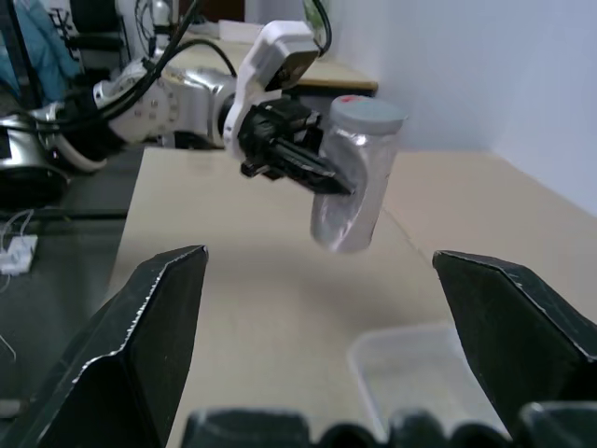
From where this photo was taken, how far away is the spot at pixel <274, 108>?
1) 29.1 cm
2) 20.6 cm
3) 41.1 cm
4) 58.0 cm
1
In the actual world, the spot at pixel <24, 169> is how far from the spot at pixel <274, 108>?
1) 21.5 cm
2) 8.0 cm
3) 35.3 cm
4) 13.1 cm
1
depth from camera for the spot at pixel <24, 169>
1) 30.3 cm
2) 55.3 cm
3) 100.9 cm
1
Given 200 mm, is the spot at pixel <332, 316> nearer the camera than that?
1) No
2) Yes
1
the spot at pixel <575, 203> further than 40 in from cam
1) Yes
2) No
2
